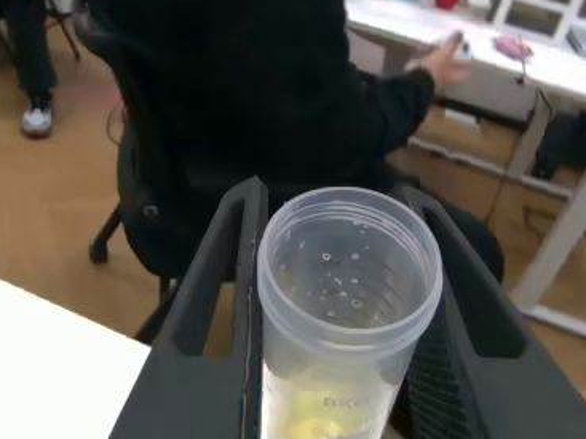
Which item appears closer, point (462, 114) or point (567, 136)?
point (567, 136)

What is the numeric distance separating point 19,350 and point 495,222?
1.96 metres

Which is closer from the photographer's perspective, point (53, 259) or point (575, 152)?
point (53, 259)

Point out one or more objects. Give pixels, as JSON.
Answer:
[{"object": "open-topped tube", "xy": [344, 297]}]

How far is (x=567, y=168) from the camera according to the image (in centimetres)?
260.1

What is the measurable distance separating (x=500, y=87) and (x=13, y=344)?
9.762 feet

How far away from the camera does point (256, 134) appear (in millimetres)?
652

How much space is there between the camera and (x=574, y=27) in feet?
5.55

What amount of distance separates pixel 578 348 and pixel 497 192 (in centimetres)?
85.6

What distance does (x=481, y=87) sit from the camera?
9.562 ft

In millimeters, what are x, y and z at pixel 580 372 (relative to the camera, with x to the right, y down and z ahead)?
(803, 428, 1441)

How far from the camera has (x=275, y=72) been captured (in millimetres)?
591

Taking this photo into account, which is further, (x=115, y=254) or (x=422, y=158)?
(x=422, y=158)

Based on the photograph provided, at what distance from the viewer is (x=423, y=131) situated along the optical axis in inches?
103.88

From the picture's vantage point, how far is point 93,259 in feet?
4.66

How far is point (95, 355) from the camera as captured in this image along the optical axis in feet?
1.17

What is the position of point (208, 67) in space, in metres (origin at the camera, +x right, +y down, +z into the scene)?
(-0.099, -0.178, 0.609)

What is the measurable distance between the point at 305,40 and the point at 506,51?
89.8cm
